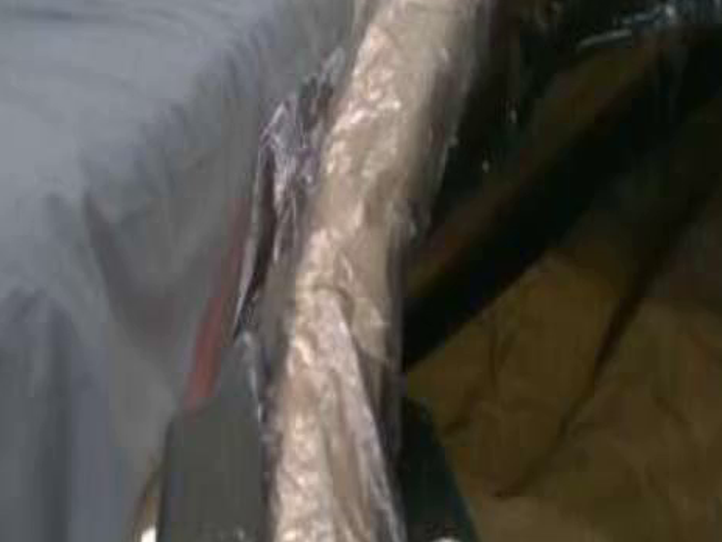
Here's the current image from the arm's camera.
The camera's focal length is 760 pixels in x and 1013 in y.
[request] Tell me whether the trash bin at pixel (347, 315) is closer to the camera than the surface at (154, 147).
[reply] Yes
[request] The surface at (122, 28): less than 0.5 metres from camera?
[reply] No
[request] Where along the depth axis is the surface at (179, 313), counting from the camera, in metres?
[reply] The camera is 0.574 metres from the surface at (179, 313).
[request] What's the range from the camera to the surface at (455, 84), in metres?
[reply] Close to 0.127 metres.
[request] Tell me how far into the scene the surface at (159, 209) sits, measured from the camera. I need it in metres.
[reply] Depth: 0.533 metres.
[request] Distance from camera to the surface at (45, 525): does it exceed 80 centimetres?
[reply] No
